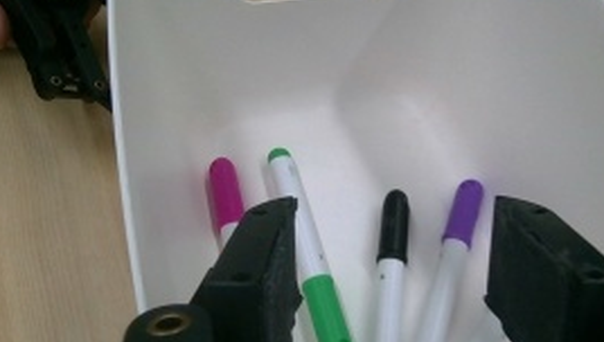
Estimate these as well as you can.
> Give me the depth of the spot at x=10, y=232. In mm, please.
289 millimetres.
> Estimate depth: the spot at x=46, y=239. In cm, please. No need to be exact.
Roughly 29 centimetres from the viewpoint.
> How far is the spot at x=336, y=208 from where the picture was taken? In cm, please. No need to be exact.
It's about 29 centimetres away.
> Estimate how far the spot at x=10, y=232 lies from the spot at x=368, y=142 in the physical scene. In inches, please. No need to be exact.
About 8 inches, straight-line.
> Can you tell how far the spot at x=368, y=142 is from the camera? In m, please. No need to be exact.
Roughly 0.32 metres.
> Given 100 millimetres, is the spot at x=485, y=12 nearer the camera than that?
no
